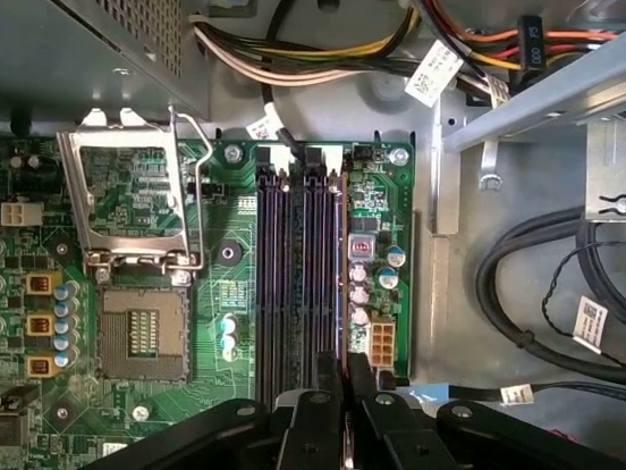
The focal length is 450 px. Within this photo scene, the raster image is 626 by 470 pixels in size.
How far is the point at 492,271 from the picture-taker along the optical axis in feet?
0.677

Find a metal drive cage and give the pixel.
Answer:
(549, 76)

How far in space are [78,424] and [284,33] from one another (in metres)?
0.201

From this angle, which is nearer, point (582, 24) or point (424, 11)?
point (424, 11)

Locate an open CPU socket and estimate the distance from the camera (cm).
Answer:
[135, 206], 19.7 cm

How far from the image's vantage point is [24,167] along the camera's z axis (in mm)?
195

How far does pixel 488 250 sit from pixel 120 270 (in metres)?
0.168

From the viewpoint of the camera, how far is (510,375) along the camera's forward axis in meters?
0.212

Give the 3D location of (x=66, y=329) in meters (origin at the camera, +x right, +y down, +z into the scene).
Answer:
(-0.107, 0.041, 0.193)

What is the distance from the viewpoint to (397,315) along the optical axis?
0.198 m

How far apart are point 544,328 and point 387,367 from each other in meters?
0.081

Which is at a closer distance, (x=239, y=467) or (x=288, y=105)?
(x=239, y=467)

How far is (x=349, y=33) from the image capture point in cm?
20.1

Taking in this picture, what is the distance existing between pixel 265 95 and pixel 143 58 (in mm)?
74

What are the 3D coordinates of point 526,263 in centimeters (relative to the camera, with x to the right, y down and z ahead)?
(10.1, 1.4, 21.2)

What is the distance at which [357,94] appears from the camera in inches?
8.02

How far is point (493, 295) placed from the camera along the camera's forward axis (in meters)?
0.207

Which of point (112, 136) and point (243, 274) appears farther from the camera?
point (243, 274)

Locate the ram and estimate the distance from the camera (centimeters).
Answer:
(341, 279), 19.1 centimeters

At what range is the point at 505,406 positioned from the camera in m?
0.210
